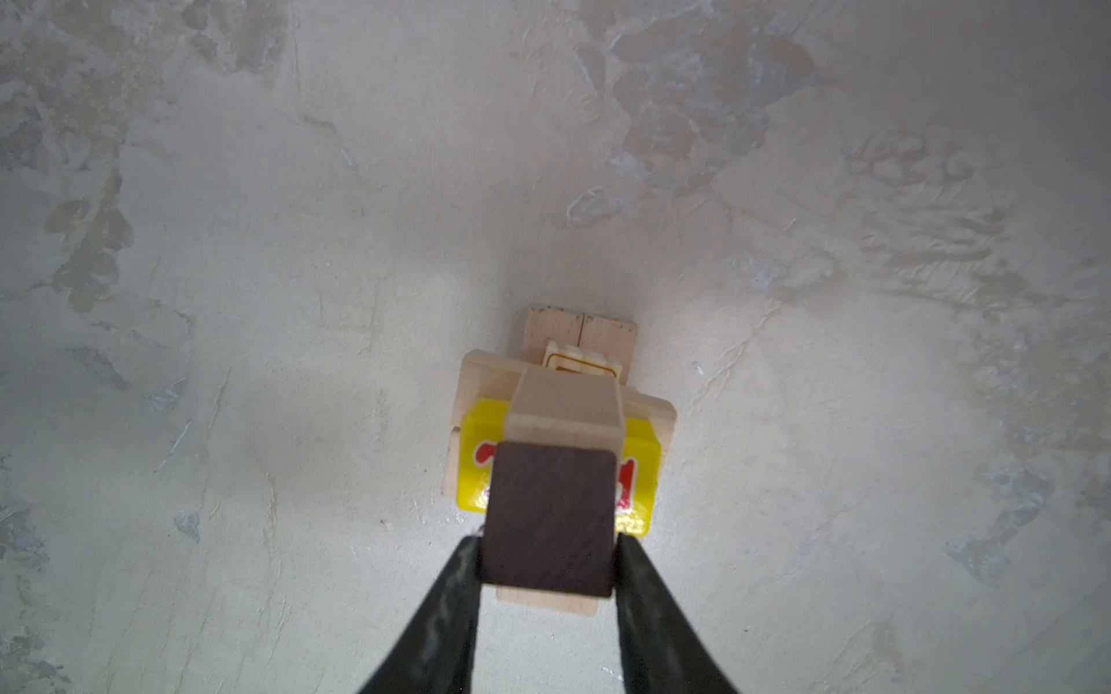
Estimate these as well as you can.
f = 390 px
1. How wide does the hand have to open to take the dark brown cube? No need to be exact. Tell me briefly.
roughly 0.03 m
